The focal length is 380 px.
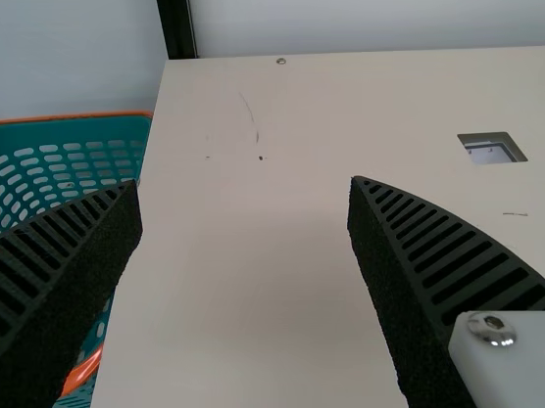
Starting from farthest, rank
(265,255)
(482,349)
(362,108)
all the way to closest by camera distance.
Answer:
1. (362,108)
2. (265,255)
3. (482,349)

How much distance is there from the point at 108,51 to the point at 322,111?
36.7 cm

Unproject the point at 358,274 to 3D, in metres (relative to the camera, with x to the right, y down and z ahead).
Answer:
(0.073, 0.060, 0.332)

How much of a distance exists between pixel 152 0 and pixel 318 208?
16.10 inches

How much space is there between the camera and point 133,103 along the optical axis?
2.183 ft

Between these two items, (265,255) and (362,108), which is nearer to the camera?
(265,255)

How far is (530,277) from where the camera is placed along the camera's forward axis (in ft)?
0.274

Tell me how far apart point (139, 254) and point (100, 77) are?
0.419m

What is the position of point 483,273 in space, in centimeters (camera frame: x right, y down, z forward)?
(4.8, 1.6, 8.7)

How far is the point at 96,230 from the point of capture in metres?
0.103

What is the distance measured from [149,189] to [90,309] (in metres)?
0.301

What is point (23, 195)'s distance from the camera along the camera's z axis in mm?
582

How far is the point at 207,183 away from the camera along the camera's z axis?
394 mm

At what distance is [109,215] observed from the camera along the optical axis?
0.361 feet

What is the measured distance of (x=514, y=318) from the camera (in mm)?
69

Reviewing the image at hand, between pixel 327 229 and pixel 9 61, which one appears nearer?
pixel 327 229

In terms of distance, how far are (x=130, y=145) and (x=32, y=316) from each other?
1.753ft

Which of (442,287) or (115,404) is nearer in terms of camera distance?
(442,287)

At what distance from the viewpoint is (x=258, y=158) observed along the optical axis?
16.48 inches

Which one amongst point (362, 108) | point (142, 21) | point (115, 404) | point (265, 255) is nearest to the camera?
point (115, 404)

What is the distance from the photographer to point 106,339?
29.4cm

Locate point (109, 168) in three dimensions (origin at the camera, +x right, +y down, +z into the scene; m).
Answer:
(-0.261, -0.057, 0.605)

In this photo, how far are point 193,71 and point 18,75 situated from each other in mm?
315
